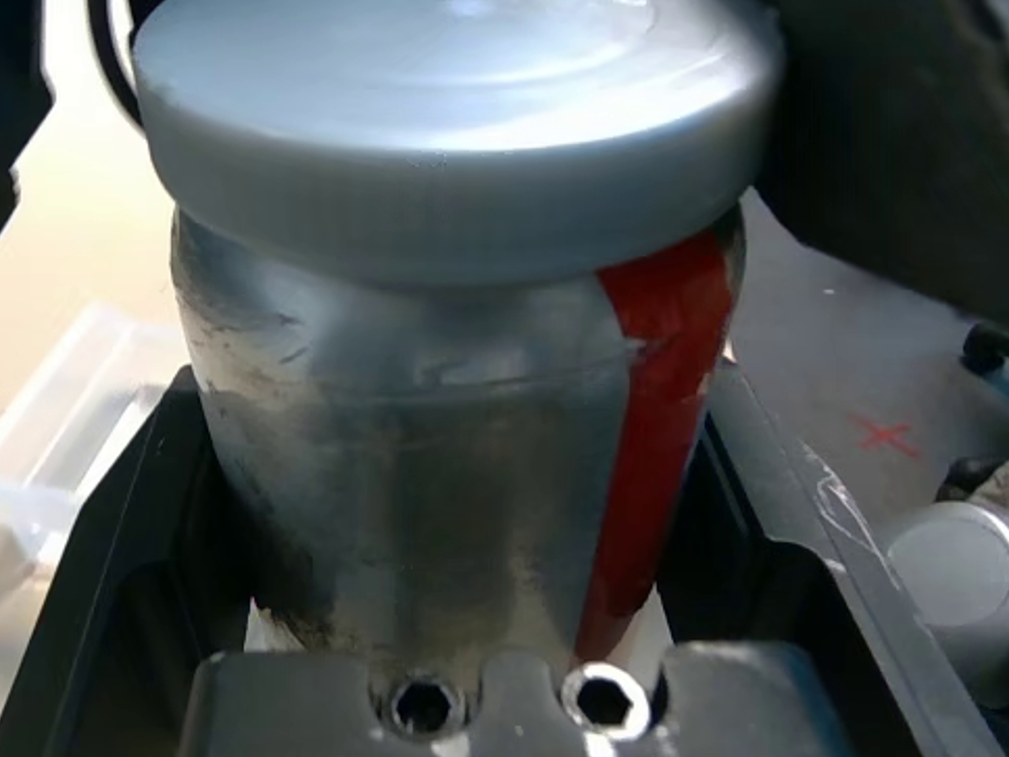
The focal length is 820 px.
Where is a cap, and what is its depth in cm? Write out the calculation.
Position in the image: (451, 105)
Edges: (142, 106), (770, 106)
Apparent size = 770 - 142 = 628 px
Physical size: about 5.2 cm
Depth = focal length * physical size / apparent size = 820 * 5.2 / 628 = 6.8 cm
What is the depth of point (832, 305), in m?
1.39
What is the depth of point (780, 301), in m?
1.40
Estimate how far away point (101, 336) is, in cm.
35.7
